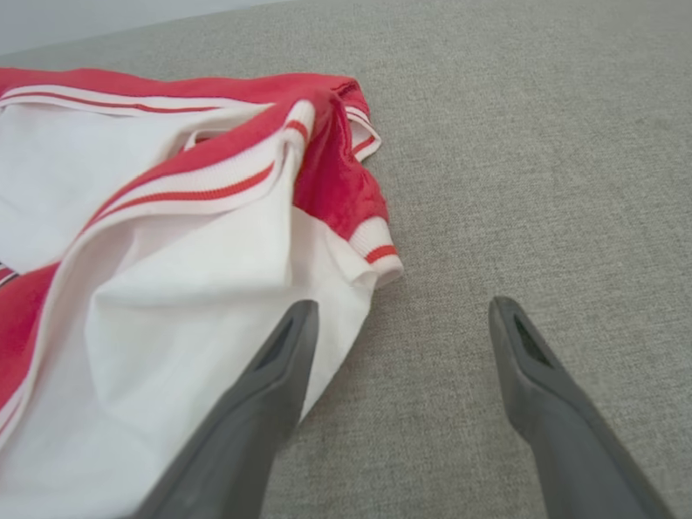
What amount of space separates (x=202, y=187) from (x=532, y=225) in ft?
0.385

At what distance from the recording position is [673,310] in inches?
5.20

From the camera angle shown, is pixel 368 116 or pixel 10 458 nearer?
pixel 10 458

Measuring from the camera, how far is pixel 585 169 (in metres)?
0.176

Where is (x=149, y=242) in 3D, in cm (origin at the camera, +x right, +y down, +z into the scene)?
(-5.3, -0.4, 12.9)

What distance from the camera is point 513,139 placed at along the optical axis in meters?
0.193

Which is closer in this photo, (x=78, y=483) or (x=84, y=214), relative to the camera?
(x=78, y=483)

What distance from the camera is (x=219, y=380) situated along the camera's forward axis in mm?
122

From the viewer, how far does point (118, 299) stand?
120mm

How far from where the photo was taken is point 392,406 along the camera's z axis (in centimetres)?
13.1

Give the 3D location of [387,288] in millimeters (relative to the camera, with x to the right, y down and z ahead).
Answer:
(15, 10, 156)

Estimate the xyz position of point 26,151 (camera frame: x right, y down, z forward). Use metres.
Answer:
(-0.127, -0.043, 0.196)

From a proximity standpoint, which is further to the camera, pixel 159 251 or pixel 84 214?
pixel 84 214

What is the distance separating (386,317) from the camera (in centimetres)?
14.9

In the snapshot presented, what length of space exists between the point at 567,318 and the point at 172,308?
12.3cm

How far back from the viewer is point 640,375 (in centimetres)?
12.1

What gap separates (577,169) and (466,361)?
0.104 m

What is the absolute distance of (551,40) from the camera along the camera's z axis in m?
0.248

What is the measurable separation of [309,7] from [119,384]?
1.001ft

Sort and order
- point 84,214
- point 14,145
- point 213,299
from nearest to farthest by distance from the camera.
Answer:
point 213,299, point 84,214, point 14,145

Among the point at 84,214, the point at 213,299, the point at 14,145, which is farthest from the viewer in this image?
the point at 14,145

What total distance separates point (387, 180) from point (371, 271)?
8.1 cm

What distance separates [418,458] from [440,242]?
0.080 m
